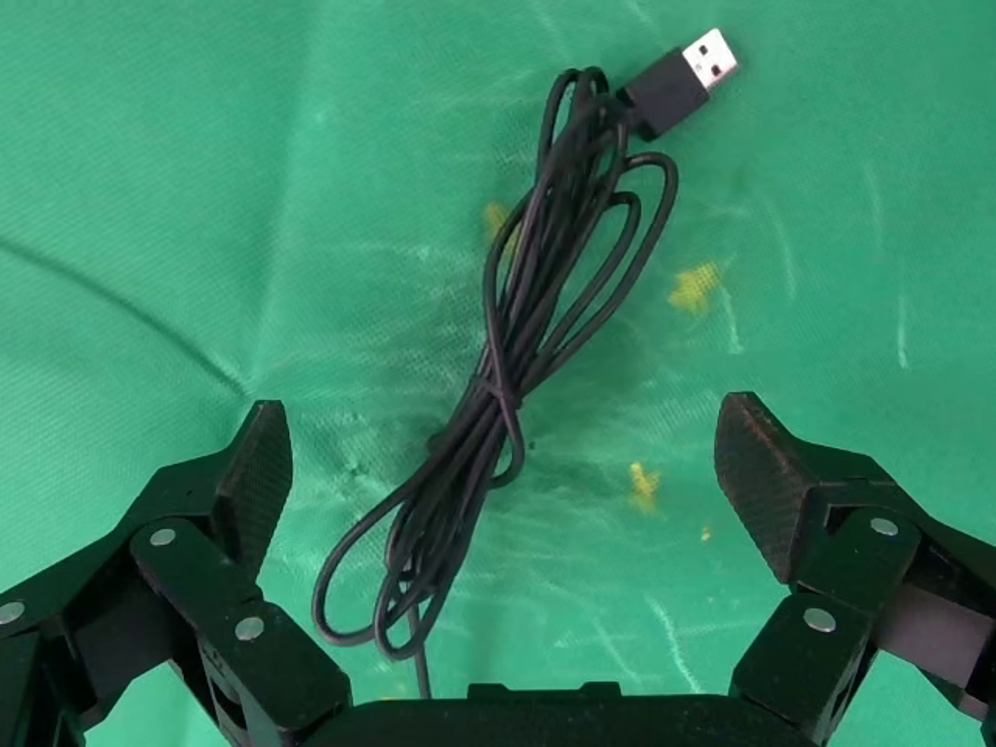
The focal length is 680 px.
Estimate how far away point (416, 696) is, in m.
0.188
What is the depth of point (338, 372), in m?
0.165
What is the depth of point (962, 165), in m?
0.191
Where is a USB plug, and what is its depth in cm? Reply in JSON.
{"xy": [688, 80], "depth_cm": 16.3}
